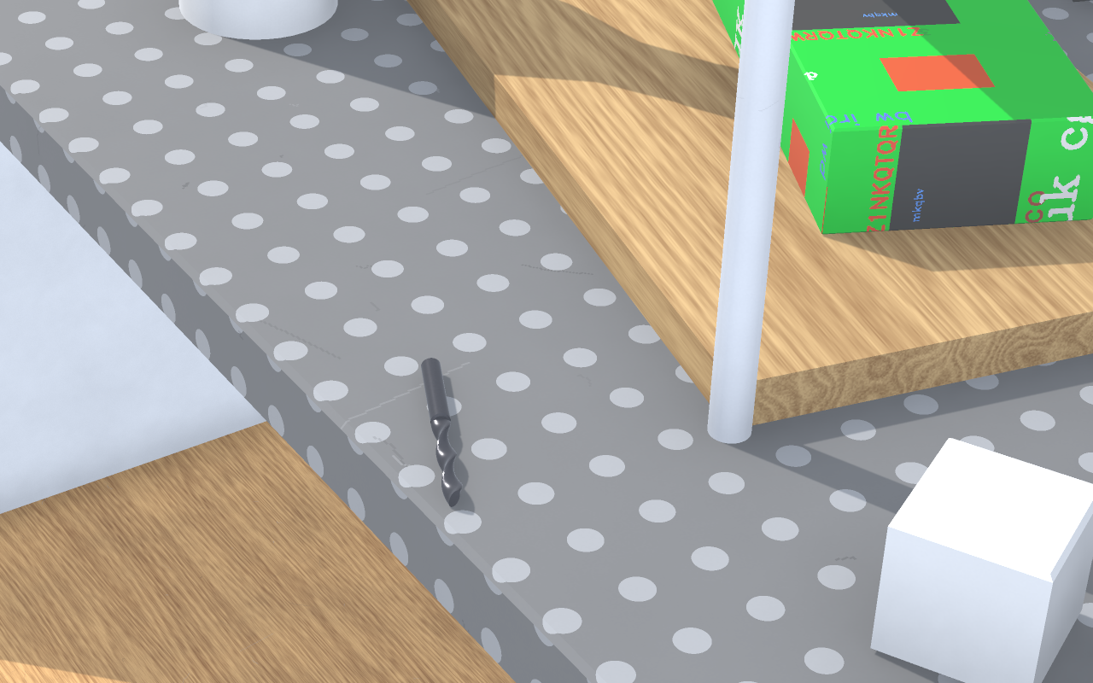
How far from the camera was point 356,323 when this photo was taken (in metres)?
0.743

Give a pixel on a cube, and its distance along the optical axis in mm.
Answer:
(984, 568), 593 mm

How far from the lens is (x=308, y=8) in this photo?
0.898 meters

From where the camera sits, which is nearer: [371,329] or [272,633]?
[371,329]

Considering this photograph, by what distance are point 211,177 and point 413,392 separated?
5.58 inches

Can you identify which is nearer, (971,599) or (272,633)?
(971,599)

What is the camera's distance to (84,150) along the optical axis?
82.4 cm

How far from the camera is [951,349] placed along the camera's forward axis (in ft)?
2.358

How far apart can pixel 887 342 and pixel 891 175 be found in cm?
6.6

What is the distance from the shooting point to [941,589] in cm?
60.3

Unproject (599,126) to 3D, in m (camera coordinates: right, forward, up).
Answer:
(0.018, 0.816, 0.073)

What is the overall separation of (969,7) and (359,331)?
0.240 m

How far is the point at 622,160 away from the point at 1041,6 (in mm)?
231

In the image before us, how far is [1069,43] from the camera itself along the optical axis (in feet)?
3.002

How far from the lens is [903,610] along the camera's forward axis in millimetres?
612

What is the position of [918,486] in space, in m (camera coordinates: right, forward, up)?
(0.094, 0.614, -0.037)

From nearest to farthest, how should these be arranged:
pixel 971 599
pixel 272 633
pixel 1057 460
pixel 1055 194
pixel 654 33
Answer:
pixel 971 599 < pixel 1057 460 < pixel 1055 194 < pixel 654 33 < pixel 272 633

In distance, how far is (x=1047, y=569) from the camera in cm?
58.8
